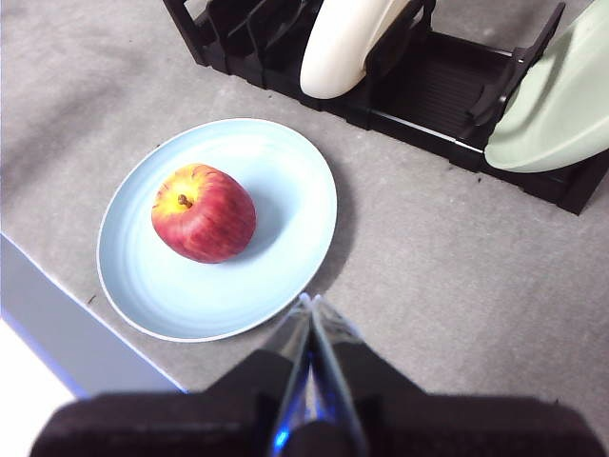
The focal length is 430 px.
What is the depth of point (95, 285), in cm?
36.7
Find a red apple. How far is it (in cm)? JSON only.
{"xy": [202, 212], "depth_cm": 29.3}
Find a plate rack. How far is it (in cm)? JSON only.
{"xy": [428, 94], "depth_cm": 38.7}
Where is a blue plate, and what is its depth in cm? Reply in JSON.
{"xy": [276, 190], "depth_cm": 37.3}
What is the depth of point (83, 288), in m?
0.368
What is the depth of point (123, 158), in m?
0.432
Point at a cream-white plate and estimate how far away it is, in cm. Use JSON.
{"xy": [348, 43], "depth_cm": 27.6}
